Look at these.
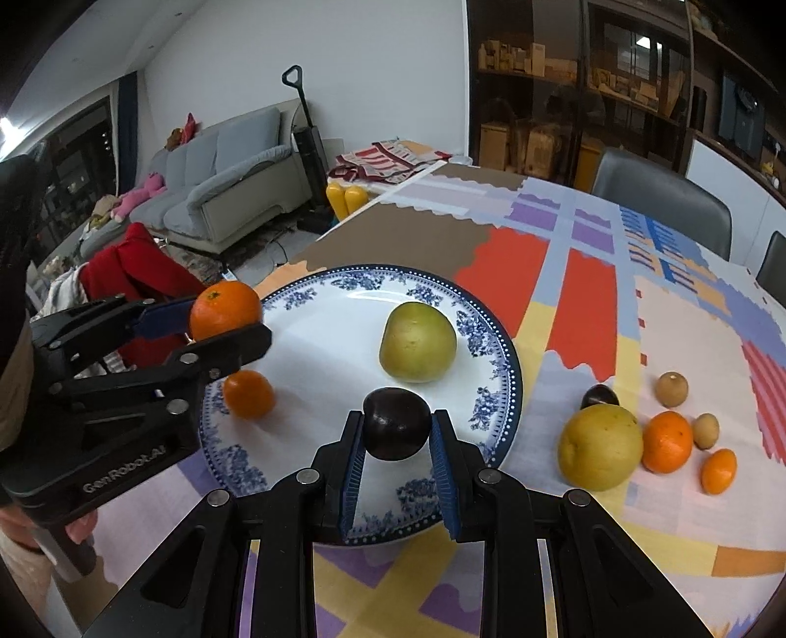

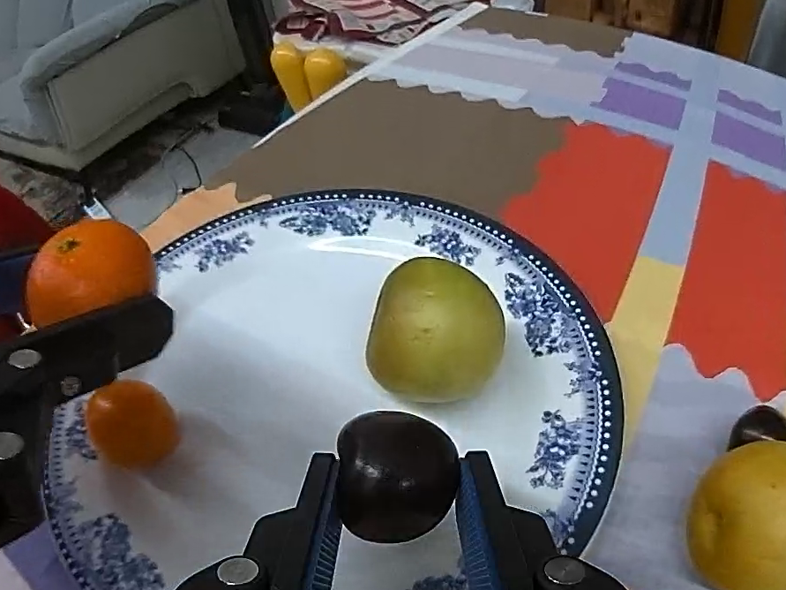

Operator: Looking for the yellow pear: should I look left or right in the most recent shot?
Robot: Right.
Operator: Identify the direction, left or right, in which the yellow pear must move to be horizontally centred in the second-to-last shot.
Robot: Left.
